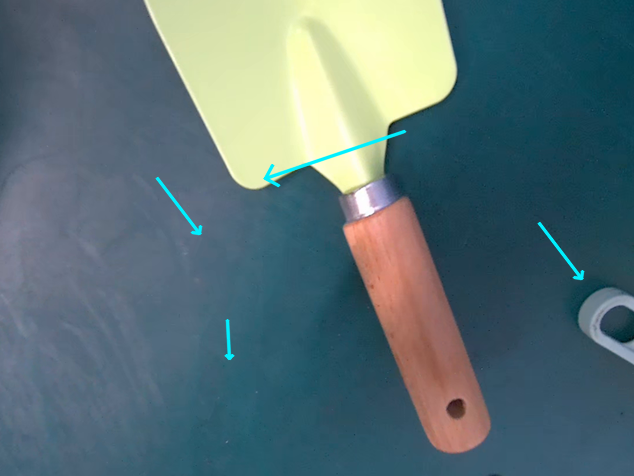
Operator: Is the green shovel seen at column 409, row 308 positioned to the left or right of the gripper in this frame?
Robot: right
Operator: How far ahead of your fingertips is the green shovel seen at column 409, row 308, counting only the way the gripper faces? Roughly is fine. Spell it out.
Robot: four centimetres
